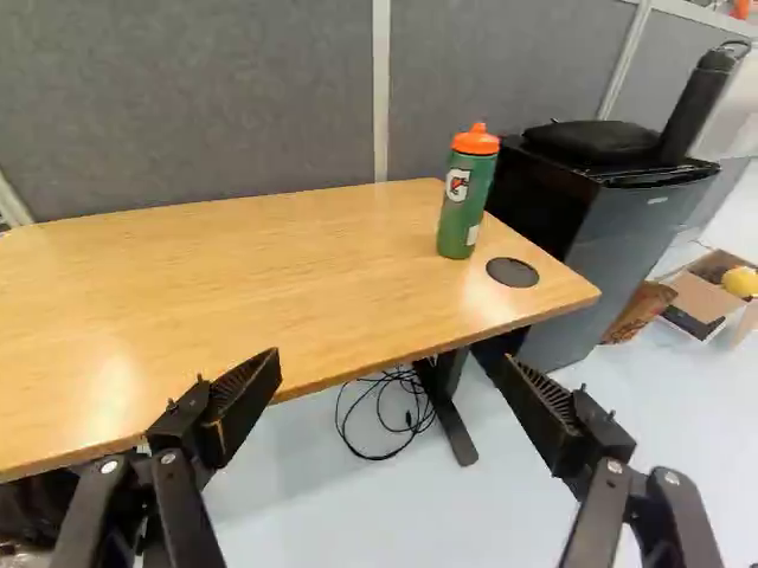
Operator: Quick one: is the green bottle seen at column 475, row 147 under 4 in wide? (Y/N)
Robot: Y
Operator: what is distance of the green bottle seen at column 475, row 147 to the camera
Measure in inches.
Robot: Approximately 15.8 in.
